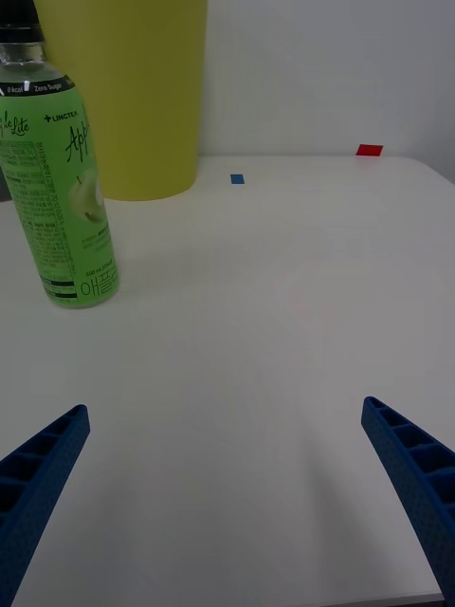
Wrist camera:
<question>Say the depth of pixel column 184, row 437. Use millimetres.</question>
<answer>227 millimetres</answer>
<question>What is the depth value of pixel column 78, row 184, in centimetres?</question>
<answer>25.3 centimetres</answer>
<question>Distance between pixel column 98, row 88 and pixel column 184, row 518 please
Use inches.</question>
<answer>16.1 inches</answer>
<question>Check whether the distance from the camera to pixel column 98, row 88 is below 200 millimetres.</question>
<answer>No</answer>
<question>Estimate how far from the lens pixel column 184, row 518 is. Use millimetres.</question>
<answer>190 millimetres</answer>
